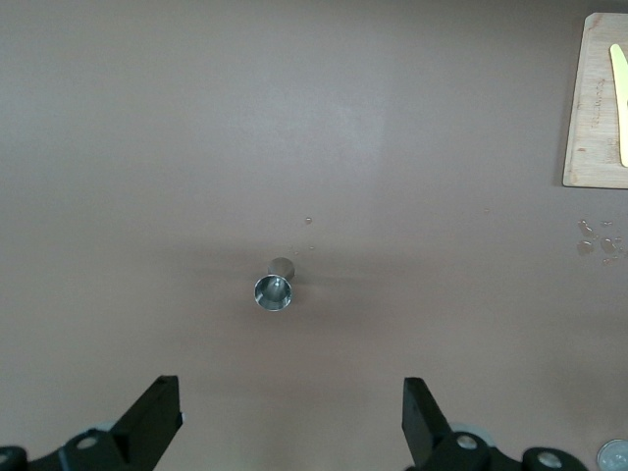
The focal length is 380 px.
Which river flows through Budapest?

The Danube flows through Budapest.

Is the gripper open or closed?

Open

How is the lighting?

The lighting is soft and fairly dim, with a faint glow on the grey surface.

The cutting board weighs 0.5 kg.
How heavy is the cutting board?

The cutting board weighs 0.5 kg.

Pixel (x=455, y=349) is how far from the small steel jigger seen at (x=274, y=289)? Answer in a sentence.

They're about 32 centimetres apart.

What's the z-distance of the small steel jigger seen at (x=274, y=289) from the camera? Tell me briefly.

Around 50 centimetres.

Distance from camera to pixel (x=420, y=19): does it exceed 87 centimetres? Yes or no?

No

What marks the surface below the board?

Clear liquid droplets

